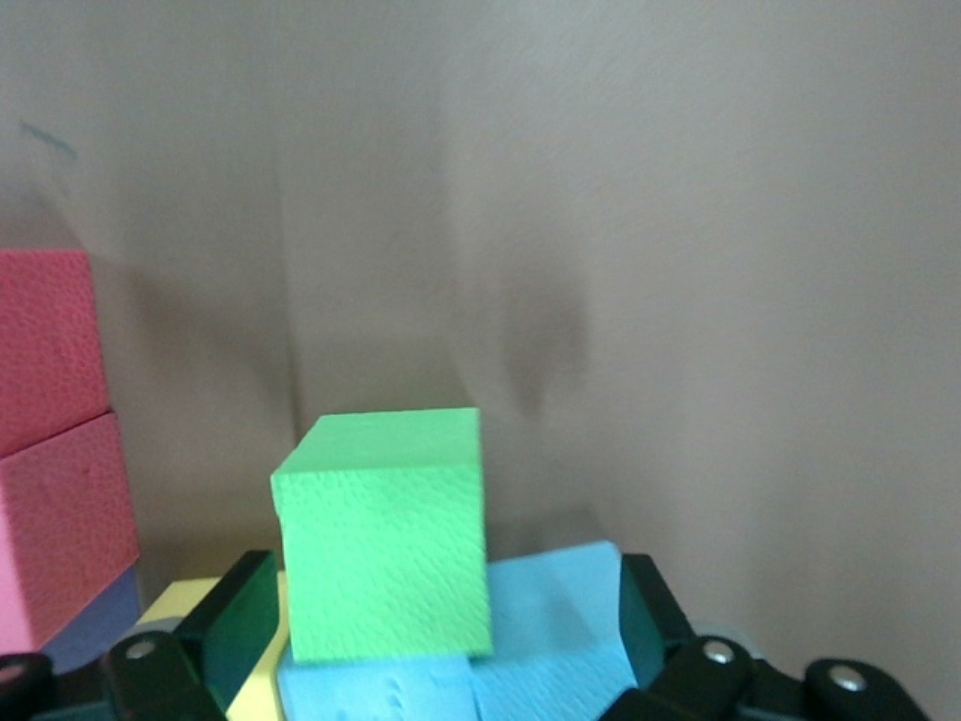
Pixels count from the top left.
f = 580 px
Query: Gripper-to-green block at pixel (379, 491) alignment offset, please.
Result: I'd say 1.9 cm left and 2.9 cm up.
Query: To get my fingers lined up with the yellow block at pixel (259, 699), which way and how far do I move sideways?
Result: Roughly 5.7 cm left for the yellow block at pixel (259, 699).
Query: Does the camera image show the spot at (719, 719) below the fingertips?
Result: Yes.
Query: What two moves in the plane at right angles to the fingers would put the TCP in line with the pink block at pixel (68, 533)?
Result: 12.8 cm left and 0.5 cm up in the gripper frame.
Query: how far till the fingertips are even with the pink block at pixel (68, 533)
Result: Approximately 2.7 cm.
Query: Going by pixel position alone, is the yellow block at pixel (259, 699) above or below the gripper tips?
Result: The yellow block at pixel (259, 699) appears below the gripper tips in the photo.
